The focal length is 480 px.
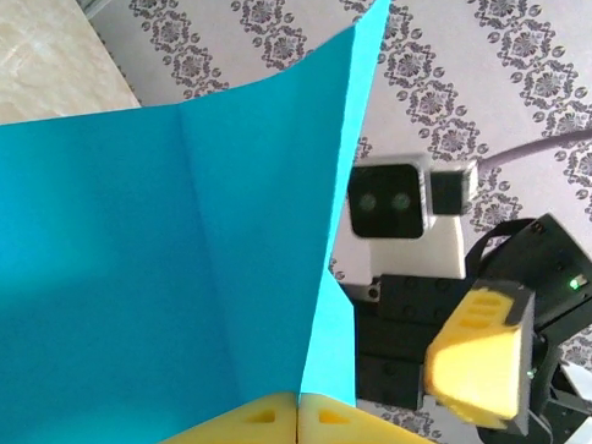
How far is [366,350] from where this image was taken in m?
0.25

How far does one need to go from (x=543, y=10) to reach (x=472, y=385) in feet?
2.01

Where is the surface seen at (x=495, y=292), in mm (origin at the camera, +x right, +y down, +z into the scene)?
(86, 30, 205)

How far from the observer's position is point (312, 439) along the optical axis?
0.232 ft

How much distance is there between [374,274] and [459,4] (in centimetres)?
51.8

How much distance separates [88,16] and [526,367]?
2.608 feet

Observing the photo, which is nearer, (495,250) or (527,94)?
(495,250)

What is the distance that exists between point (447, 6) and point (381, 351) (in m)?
0.55

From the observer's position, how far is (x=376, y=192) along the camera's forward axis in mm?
249

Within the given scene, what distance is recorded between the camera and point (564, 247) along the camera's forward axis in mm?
276

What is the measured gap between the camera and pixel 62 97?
20.86 inches

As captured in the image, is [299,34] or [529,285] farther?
[299,34]

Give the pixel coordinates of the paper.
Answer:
(93, 289)

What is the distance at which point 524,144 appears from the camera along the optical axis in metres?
0.65

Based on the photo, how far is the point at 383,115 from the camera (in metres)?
0.68

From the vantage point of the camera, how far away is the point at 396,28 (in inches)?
26.01

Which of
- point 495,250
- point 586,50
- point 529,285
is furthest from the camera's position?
point 586,50

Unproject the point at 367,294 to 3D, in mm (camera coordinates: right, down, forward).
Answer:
(39, 40, 265)
